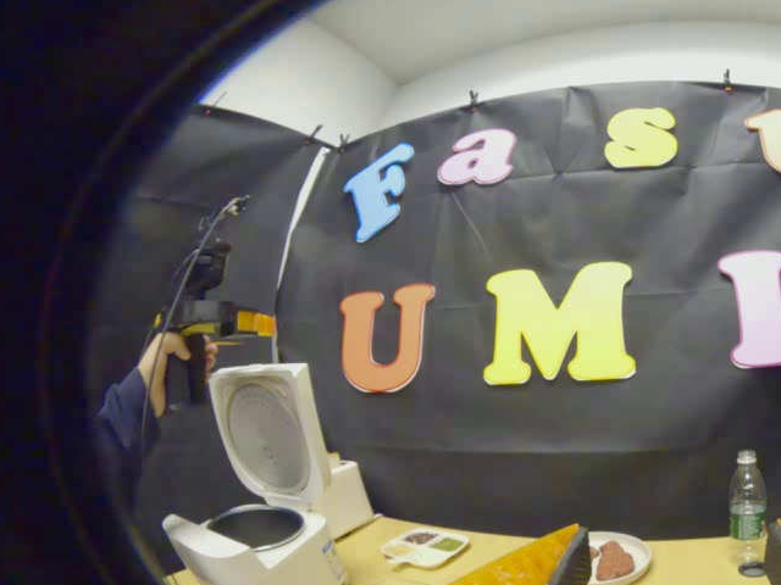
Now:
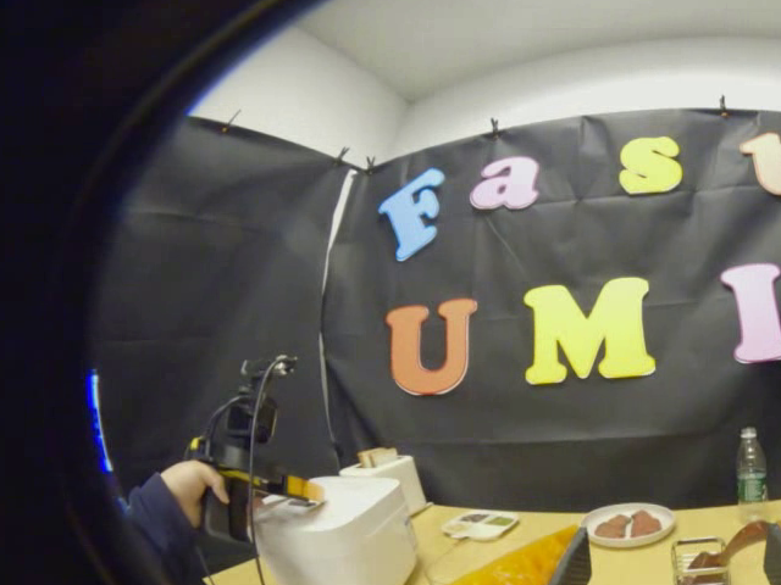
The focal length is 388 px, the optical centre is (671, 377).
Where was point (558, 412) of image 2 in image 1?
[521, 419]
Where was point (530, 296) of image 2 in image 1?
[493, 282]
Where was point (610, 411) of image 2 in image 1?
[581, 420]
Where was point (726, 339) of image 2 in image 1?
[722, 338]
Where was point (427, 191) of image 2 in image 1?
[395, 167]
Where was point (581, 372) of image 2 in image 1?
[548, 372]
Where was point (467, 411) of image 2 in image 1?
[420, 413]
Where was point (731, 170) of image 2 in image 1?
[734, 145]
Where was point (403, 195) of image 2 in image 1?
[370, 172]
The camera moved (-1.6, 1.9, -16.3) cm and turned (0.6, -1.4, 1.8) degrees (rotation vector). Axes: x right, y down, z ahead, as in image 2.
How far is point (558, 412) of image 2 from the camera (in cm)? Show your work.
Match in image 1: (521, 419)
Lens distortion: too large to triangulate
Depth ~ 98.0 cm
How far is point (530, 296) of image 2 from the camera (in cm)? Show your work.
Match in image 1: (493, 282)
Lens distortion: too large to triangulate
Depth ~ 101.1 cm
